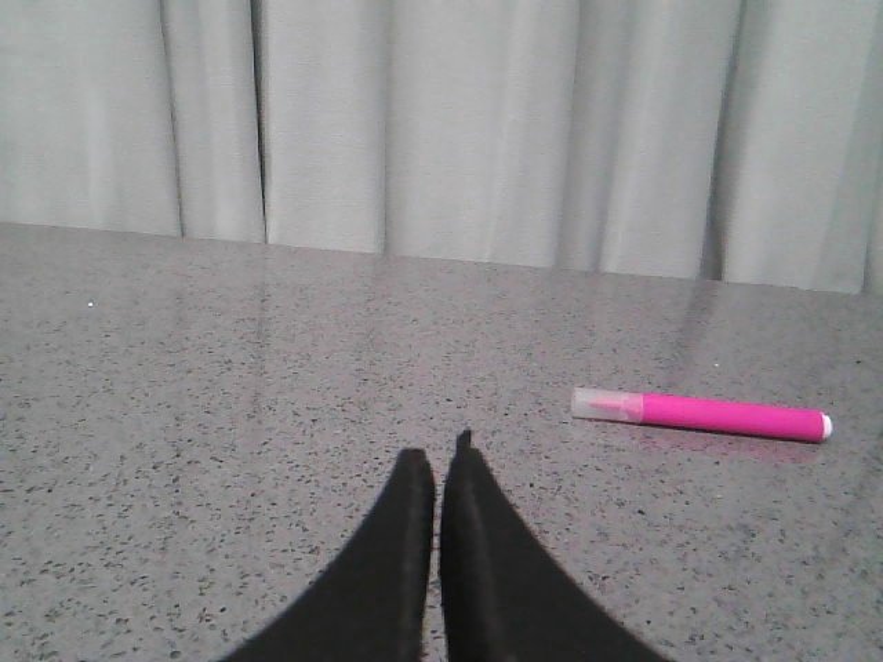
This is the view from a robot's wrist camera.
Checking: how far is the pen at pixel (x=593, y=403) from my camera right now in mm?
=> 355 mm.
What is the lateral distance, with direction, from the gripper tips to the pen in mm?
=> 82 mm right.
